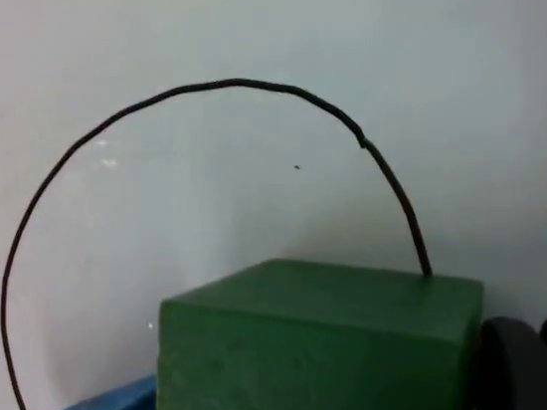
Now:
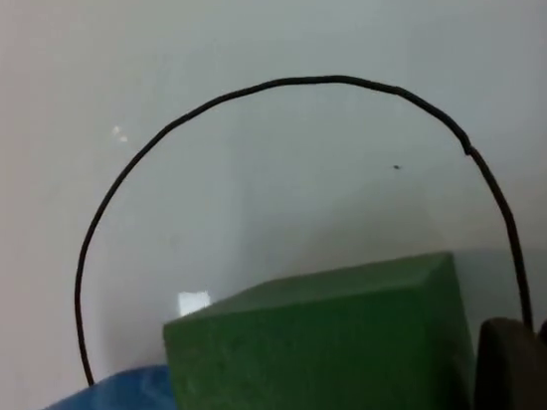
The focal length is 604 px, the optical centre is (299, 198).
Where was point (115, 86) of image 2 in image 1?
[21, 108]
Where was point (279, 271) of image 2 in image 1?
[195, 283]
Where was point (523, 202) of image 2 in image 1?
[423, 192]
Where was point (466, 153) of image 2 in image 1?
[362, 146]
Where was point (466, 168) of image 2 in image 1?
[366, 162]
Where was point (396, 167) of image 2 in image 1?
[299, 167]
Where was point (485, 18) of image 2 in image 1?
[370, 9]
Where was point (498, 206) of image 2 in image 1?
[400, 198]
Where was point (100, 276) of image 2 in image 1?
[22, 304]
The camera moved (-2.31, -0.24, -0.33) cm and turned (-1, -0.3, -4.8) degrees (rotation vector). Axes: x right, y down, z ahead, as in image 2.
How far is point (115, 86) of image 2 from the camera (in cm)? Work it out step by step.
Match in image 1: (21, 108)
Lens distortion: small
With the camera's turn undone = (21, 108) rotated by (1, 0.3, 4.8) degrees = (33, 75)
Parallax in x = 33 - 115 = -82 px
Pixels from centre = 33 - 299 = -266 px
Depth = (focal length · move right - pixels from centre · move ahead) / parallax = (604 · (-2.31) - (-266) · (-0.33)) / (-82) = (-1395.24 - 87.78) / (-82) = -1483.02 / (-82) = 18.1 cm
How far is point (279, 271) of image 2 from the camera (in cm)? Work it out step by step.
Match in image 1: (195, 283)
Lens distortion: small
With the camera's turn undone = (195, 283) rotated by (1, 0.3, 4.8) degrees = (192, 263)
Parallax in x = 192 - 279 = -87 px
Pixels from centre = 192 - 299 = -107 px
Depth = (focal length · move right - pixels from centre · move ahead) / parallax = (604 · (-2.31) - (-107) · (-0.33)) / (-87) = (-1395.24 - 35.31) / (-87) = -1430.55 / (-87) = 16.4 cm
